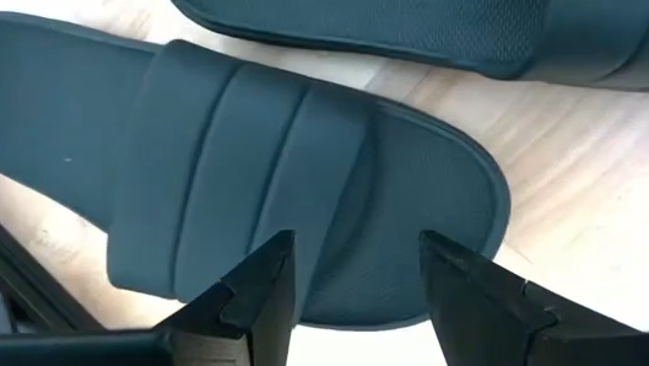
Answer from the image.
depth from camera for point 607,202
(in centimetres) Just the number.
14.4
How far from the camera would you say point 133,301 is (centimetres)? Just the number.
20.9
How much distance separates the camera from point 309,307 (centimetres)? Just the number.
15.4
Is point 430,330 nearer to the camera than point 79,246, or the other way round?
point 430,330
Is point 11,71 in excess of 9.9 cm from the lens?
yep
So how far away from us is point 406,84 in this picture (centimetres)? Just the number.
15.4
